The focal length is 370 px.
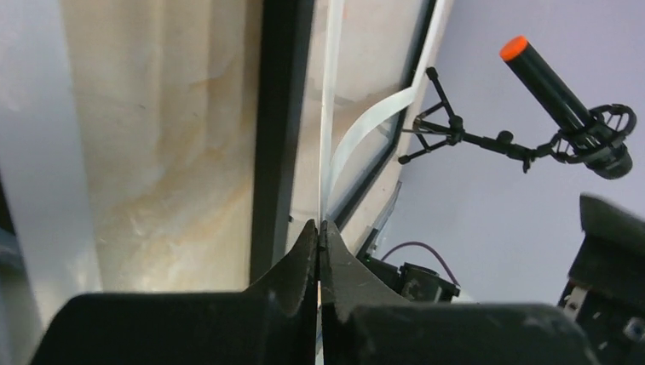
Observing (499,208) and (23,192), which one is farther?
(499,208)

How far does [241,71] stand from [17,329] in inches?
4.07

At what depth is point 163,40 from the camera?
10.1 cm

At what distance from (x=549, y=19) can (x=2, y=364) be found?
2.693 feet

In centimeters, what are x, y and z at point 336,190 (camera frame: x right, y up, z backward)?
(1.2, -0.7, -32.6)

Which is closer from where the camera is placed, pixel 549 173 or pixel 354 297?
pixel 354 297

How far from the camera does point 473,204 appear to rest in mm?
829

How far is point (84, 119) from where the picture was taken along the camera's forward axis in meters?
0.087

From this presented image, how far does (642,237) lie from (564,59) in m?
0.543

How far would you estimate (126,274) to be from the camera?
0.119 meters

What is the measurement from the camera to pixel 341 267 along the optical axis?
9.5 cm

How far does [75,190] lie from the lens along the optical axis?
90 mm

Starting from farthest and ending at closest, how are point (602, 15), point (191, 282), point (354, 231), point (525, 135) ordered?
1. point (525, 135)
2. point (602, 15)
3. point (354, 231)
4. point (191, 282)

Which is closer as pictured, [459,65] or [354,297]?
[354,297]

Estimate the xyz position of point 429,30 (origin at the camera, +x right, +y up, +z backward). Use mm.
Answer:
(124, 176, -424)

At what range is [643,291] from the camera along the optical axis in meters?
0.262

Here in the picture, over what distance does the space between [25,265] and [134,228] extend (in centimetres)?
3.3

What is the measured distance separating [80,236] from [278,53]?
9.6 centimetres

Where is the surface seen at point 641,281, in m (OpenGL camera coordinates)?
(0.229, -0.071, -0.263)

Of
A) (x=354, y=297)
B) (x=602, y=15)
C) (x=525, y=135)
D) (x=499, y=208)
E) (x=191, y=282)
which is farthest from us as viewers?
(x=499, y=208)

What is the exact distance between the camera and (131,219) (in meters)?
0.113

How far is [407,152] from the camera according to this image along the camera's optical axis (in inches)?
28.41

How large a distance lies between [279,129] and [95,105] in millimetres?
85
